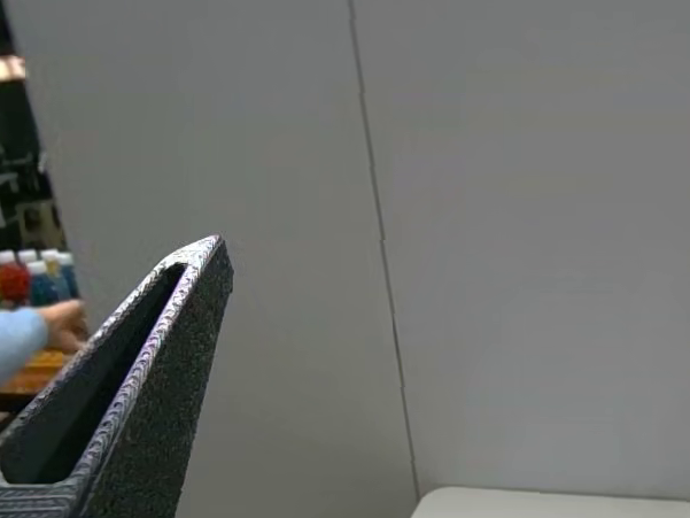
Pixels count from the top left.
Q: What is the distance between the camera and the spot at pixel (517, 132)?
Options: 26 inches | 12 inches
A: 26 inches
Q: What is the distance between the camera and the spot at pixel (493, 379)?
Options: 61 inches | 30 inches | 124 inches
A: 30 inches
Q: What is the distance between the camera and the spot at pixel (285, 75)?
Options: 54 inches | 99 inches | 29 inches
A: 29 inches
Q: What is the distance between the camera and the spot at pixel (162, 503)?
Options: 7 inches | 14 inches | 4 inches
A: 4 inches
Q: What is the distance between the camera and the spot at pixel (390, 327)?
Options: 21 inches | 31 inches | 69 inches | 46 inches
A: 31 inches
Q: What is the distance between the camera and the spot at pixel (468, 190)?
Options: 44 inches | 17 inches | 70 inches | 28 inches
A: 28 inches
